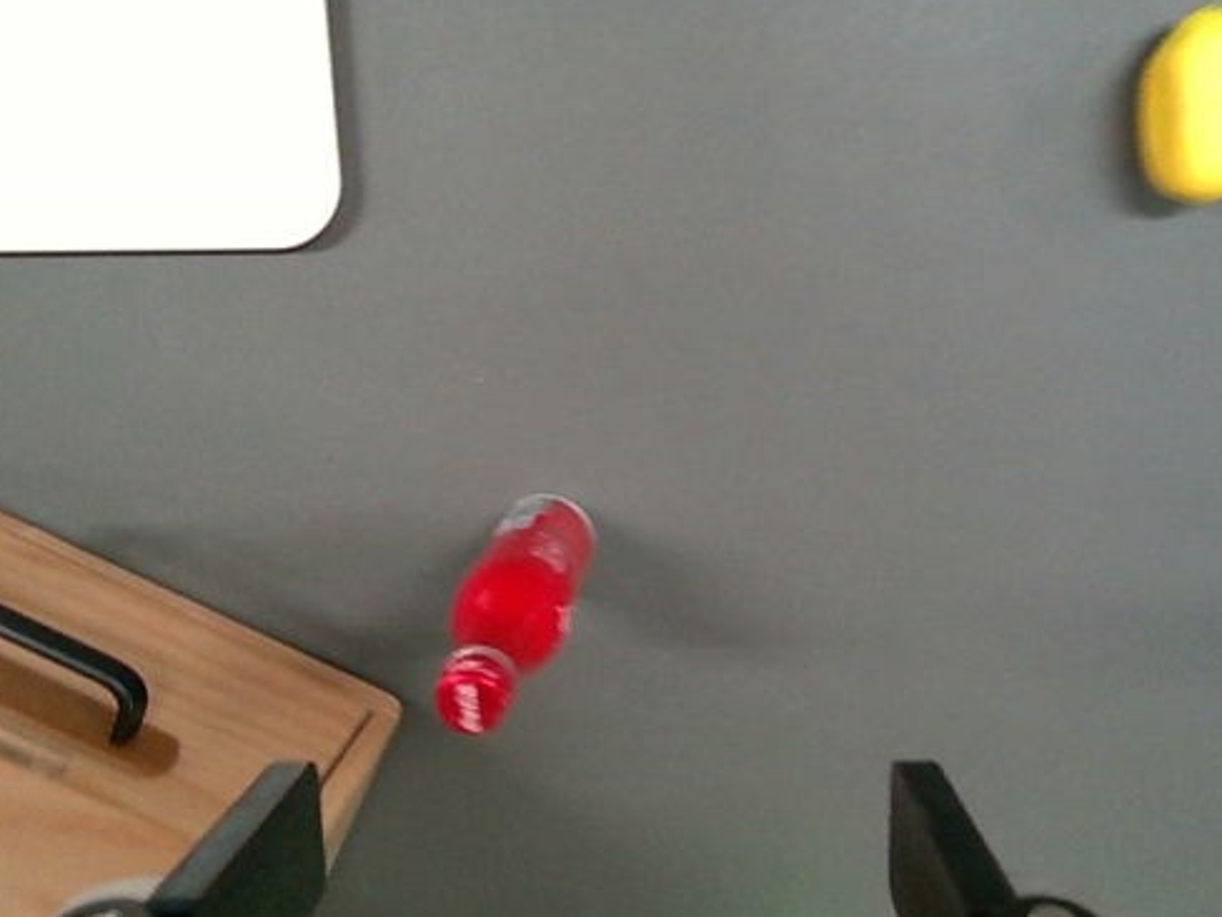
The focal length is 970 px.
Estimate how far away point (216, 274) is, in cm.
49.9
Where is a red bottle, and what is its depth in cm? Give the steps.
Pixel: (519, 592)
Opposite edges: (459, 589), (562, 641)
Span in the image = √((562 − 459)² + (641 − 589)²) = 115 px
Actual span ≈ 5.1 cm
Depth = focal length × actual span / span in the image = 970 × 5.1 / 115 = 43.0 cm
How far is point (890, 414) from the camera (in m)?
0.515
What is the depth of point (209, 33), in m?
0.464
